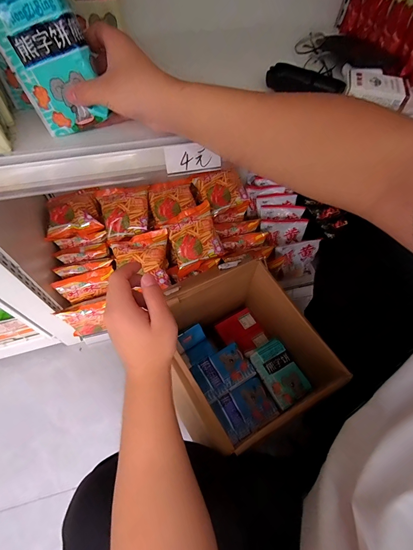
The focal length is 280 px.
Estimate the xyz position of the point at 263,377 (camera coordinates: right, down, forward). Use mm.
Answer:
(124, 222, 609)

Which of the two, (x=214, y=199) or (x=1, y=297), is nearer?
(x=1, y=297)

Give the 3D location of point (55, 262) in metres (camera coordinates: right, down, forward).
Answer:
(-0.386, -0.032, 0.719)

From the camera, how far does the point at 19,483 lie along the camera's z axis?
672 mm

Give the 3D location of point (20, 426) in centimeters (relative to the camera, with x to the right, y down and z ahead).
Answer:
(-48.8, 39.8, 73.6)

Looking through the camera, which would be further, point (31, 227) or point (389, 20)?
point (31, 227)

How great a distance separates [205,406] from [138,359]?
190mm

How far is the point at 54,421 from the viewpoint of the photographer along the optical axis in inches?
29.41

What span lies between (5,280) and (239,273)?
435 mm

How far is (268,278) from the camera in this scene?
1.867 ft

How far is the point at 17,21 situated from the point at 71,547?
1.868 feet

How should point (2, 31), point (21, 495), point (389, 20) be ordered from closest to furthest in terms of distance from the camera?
point (2, 31) < point (389, 20) < point (21, 495)

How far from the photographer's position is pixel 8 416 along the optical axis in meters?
0.746

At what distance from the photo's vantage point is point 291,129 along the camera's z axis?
281 millimetres

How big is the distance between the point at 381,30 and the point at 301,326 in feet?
1.751

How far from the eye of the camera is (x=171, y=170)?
1.260 feet

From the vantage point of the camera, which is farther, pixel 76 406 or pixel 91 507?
pixel 76 406

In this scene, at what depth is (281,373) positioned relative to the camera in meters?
0.614

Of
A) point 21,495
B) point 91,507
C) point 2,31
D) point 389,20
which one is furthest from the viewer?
point 21,495

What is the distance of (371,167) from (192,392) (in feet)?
1.286

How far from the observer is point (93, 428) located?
2.431ft

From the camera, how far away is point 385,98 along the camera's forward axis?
1.316ft

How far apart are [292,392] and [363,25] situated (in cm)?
71.2
